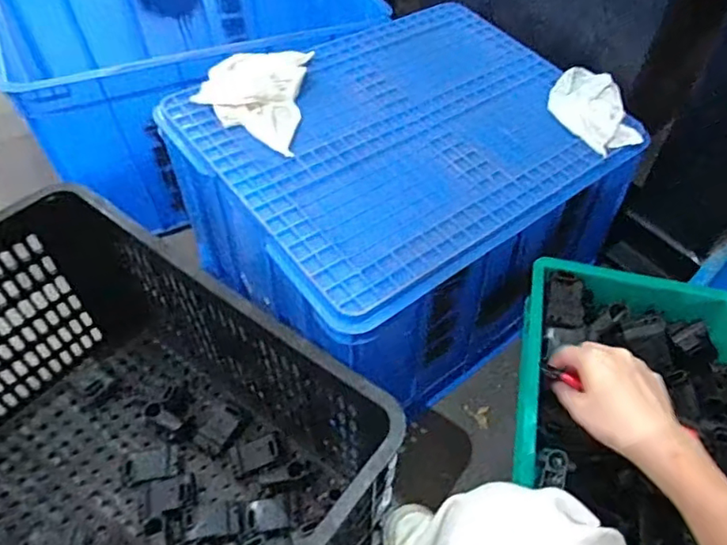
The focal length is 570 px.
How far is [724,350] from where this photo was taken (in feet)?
2.049

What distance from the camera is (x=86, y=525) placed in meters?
0.831

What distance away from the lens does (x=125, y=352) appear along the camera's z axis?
0.987 meters

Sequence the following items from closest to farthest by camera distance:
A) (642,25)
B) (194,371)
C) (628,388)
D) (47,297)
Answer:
(628,388) → (642,25) → (47,297) → (194,371)

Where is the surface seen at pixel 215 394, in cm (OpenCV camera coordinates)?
(-21.5, 18.4, 94.0)

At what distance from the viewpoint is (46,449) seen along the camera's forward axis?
0.901 meters

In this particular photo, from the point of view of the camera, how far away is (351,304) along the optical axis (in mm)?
620

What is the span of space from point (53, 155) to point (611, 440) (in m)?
0.872

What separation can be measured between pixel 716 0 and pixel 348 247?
0.553 metres

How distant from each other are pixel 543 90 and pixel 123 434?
0.798 m

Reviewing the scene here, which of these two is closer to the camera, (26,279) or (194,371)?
(26,279)

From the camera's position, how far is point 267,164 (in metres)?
0.751

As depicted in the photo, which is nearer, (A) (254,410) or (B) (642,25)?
(B) (642,25)

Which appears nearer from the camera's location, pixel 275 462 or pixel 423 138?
pixel 423 138

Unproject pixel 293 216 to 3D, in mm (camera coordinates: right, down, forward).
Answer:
(-76, -67, 695)

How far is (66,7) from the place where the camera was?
3.918 feet

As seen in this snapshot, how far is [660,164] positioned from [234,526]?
81.0 cm

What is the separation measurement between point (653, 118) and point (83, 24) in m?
1.100

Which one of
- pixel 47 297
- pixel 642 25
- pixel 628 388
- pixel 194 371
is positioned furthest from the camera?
pixel 194 371

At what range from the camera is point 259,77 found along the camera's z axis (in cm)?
82.1

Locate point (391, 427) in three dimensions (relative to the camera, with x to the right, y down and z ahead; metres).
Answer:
(0.033, 0.150, 0.567)

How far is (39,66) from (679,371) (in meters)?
1.274

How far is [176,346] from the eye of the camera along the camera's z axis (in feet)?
3.246
